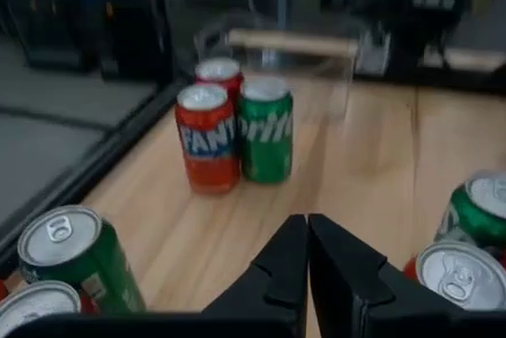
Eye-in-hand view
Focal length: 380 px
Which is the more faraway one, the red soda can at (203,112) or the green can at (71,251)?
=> red soda can
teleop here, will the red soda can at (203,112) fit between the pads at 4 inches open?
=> Yes.
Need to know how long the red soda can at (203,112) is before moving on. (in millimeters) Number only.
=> 125
